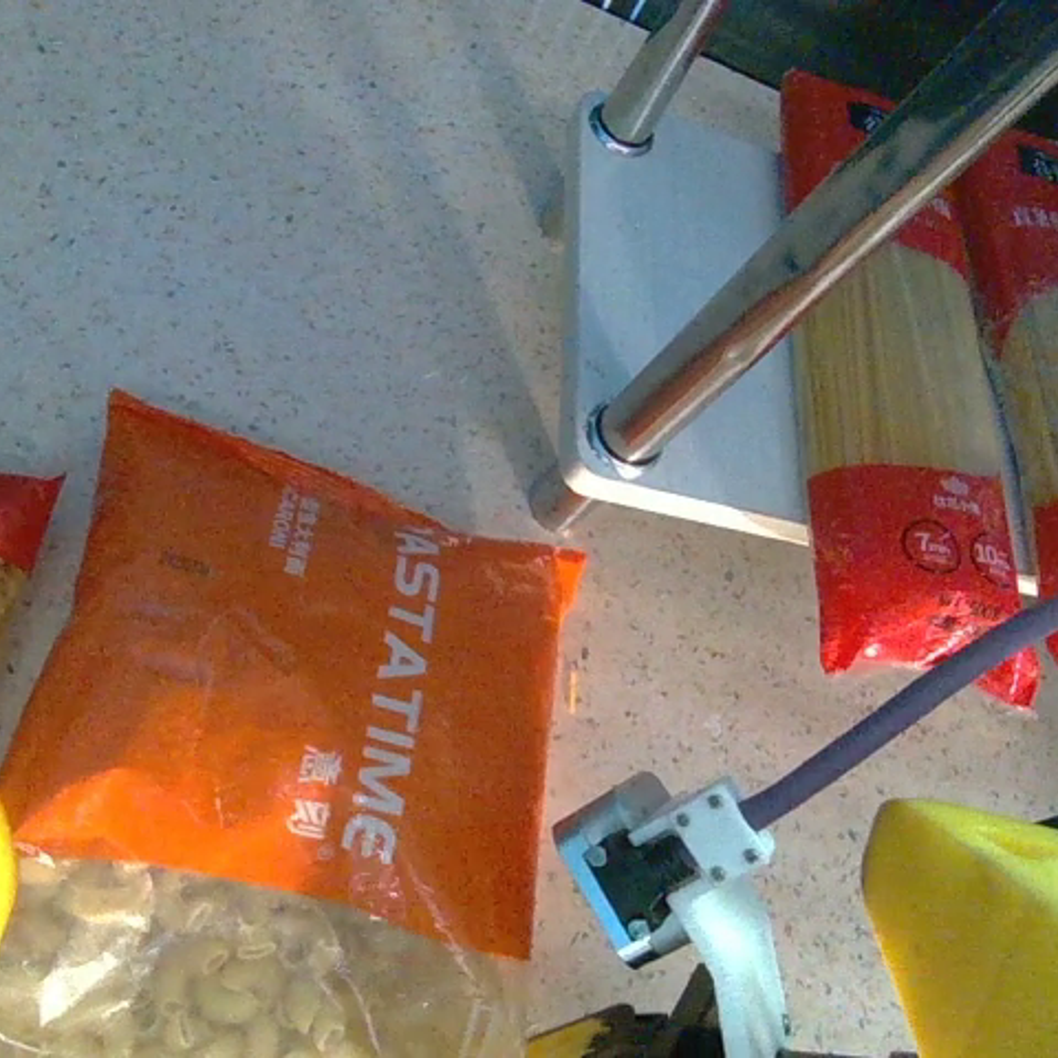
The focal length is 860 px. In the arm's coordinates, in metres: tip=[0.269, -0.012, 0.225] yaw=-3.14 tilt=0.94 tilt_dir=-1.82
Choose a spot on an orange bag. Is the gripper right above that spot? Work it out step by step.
Orange bag: at (294, 695)
Where the gripper would land: (242, 887)
Error right in the picture: about 0.008 m
Error up in the picture: about 0.054 m
Picture right, in the arm's axes = (cos(yaw), sin(yaw)) = (cos(-3.14), sin(-3.14)) = (-1.000, -0.002)
Picture up, in the arm's axes = (-sin(yaw), cos(yaw)) = (0.002, -1.000)
Move = error right * picture right + error up * picture up = 0.008 * (-1.000, -0.002) + 0.054 * (0.002, -1.000) = (-0.008, -0.054) m
New position = tip + move = (0.269, -0.012) + (-0.008, -0.054) = (0.261, -0.066) m
Length of the move = sqrt((-0.008)^2 + (-0.054)^2) = 0.055 m
Lined up (within 0.02 m)? 0.055 >= 0.02, so no
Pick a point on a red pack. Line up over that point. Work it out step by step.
Red pack: at (1052, 287)
Where the gripper would land: (242, 887)
Error right in the picture: about 0.327 m
Error up in the picture: about 0.251 m
Picture right, in the arm's axes = (cos(yaw), sin(yaw)) = (cos(-3.14), sin(-3.14)) = (-1.000, -0.002)
Picture up, in the arm's axes = (-sin(yaw), cos(yaw)) = (0.002, -1.000)
Move = error right * picture right + error up * picture up = 0.327 * (-1.000, -0.002) + 0.251 * (0.002, -1.000) = (-0.326, -0.252) m
New position = tip + move = (0.269, -0.012) + (-0.326, -0.252) = (-0.057, -0.264) m
Length of the move = sqrt((-0.326)^2 + (-0.252)^2) = 0.412 m
Lined up to begin with (within 0.02 m)? 0.412 >= 0.02, so no
